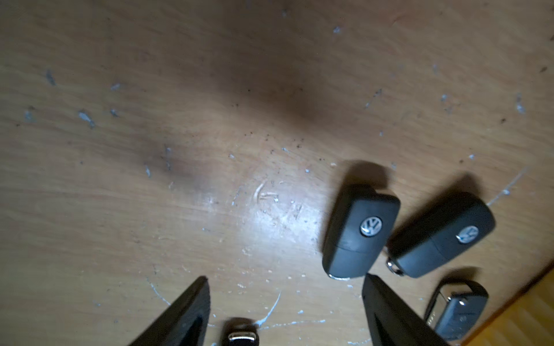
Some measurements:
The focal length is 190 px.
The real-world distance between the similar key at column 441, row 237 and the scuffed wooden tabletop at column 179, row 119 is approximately 165 millimeters.
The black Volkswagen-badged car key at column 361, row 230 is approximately 35 millimeters in width.
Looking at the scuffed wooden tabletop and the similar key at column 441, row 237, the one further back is the similar key.
